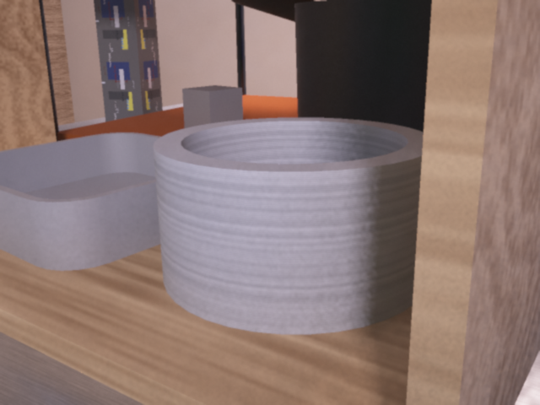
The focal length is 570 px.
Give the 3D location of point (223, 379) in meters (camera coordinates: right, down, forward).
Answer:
(-0.012, 0.044, 0.143)

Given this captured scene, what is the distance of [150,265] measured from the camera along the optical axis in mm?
213

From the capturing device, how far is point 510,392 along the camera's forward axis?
0.453 ft

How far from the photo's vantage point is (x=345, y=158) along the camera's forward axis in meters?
0.228

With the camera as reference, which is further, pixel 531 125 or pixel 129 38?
pixel 129 38

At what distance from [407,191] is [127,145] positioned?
0.213m

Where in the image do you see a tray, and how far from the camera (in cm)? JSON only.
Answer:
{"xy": [81, 219], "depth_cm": 20.6}

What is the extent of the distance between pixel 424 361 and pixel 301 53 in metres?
0.317

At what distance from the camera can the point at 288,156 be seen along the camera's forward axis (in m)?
0.235

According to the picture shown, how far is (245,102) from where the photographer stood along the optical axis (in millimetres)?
637

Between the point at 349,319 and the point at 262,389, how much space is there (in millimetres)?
38

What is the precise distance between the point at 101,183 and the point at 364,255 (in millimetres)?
198

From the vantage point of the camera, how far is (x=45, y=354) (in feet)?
0.565

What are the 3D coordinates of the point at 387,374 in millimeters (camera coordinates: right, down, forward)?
(30, 43, 144)

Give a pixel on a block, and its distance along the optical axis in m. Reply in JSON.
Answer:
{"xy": [212, 105], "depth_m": 0.438}

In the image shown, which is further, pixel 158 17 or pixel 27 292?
pixel 158 17

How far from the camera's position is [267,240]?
0.513ft

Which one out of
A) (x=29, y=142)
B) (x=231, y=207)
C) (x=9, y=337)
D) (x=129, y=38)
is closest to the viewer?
(x=231, y=207)

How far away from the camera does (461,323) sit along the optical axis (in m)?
0.091
